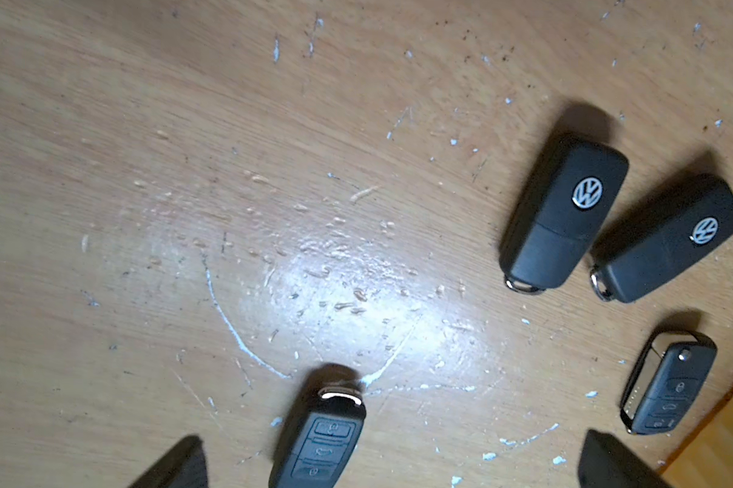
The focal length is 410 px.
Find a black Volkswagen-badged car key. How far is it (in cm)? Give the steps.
Pixel: (570, 192)
Edges: (520, 197), (594, 236)
Size in pixels = √((594 - 520)² + (236 - 197)²) = 84 px
Physical size ≈ 3.5 cm
Distance from the camera = focal length · physical size / size in pixels = 410 · 3.5 / 84 = 17.1 cm
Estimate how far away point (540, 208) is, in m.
0.165
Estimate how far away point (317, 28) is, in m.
0.139
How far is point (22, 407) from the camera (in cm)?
18.1
